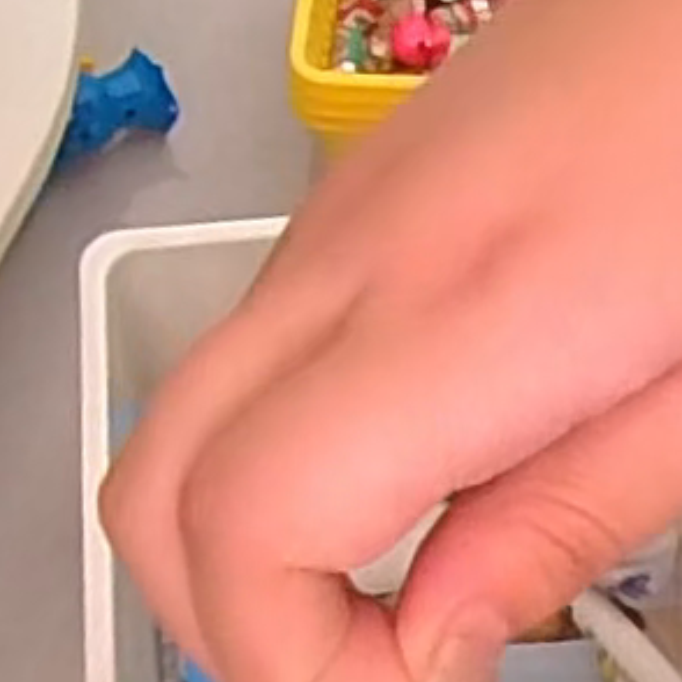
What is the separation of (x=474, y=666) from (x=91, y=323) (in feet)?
0.748

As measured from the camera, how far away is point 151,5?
1.877 feet

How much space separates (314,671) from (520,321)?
0.151ft

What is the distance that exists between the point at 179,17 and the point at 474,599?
1.440 ft

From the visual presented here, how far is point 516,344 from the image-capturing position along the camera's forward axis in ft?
0.519

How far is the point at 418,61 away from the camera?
48.2 cm

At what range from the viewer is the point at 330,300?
6.58 inches

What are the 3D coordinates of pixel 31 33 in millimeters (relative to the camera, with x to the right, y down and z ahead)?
(-91, -90, 414)

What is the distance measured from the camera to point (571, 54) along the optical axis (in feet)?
0.588

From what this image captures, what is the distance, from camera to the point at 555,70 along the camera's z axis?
7.00 inches

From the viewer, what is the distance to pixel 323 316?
0.547ft

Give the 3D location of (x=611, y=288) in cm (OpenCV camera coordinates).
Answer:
(3.0, -0.6, 16.0)

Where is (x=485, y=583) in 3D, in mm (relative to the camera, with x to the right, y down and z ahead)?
(17, 29, 171)

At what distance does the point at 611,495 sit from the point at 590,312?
0.026m

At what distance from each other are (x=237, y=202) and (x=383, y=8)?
10.7 centimetres

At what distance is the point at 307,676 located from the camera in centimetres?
16.2

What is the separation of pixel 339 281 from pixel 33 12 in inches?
11.06

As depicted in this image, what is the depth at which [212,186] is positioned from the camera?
1.805ft
